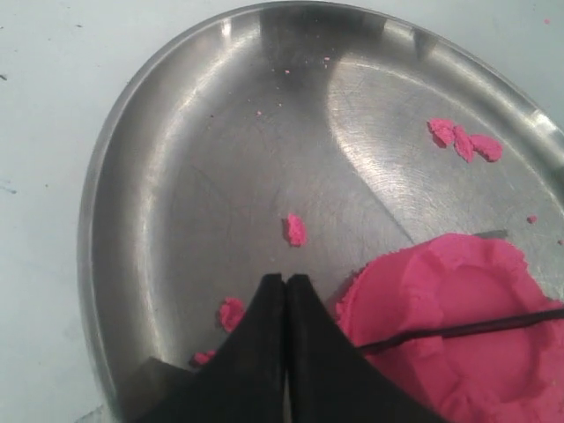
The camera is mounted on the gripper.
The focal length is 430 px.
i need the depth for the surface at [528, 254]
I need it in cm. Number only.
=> 20.4
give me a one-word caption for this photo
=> crumbs
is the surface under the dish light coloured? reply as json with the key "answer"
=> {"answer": "yes"}
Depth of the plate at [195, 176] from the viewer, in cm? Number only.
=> 15.9
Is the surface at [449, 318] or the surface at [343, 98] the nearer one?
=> surface at [449, 318]
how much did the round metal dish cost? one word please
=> unknown
